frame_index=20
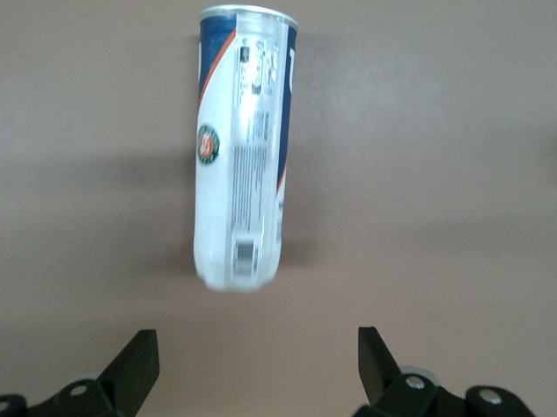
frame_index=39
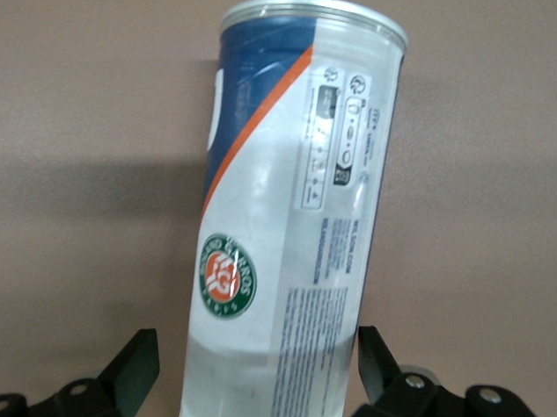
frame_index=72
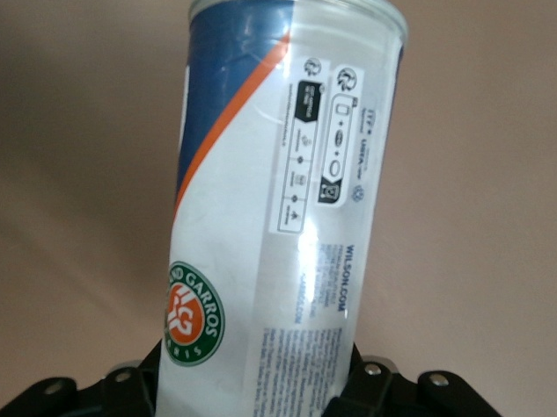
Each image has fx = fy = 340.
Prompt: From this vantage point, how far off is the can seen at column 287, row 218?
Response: Around 9.3 centimetres.

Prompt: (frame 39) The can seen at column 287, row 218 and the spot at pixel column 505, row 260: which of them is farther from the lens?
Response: The spot at pixel column 505, row 260.

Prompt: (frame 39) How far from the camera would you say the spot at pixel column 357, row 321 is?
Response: Somewhere near 13.3 centimetres.

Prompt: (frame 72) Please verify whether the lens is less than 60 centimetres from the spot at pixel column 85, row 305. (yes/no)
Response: Yes.

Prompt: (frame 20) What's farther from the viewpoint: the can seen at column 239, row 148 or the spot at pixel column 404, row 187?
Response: Farther: the spot at pixel column 404, row 187

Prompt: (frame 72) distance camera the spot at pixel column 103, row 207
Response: 26.7 centimetres from the camera.

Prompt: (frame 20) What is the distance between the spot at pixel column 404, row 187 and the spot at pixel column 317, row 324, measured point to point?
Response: roughly 16.8 centimetres

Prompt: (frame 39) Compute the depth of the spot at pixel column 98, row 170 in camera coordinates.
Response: Approximately 17.6 centimetres.

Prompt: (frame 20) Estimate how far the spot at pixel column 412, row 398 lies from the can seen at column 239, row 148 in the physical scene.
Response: Straight line: 18.8 centimetres.

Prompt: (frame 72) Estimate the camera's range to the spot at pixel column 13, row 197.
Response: Roughly 25.4 centimetres from the viewpoint.

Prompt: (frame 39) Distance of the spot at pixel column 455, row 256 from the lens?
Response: Looks like 18.9 centimetres.

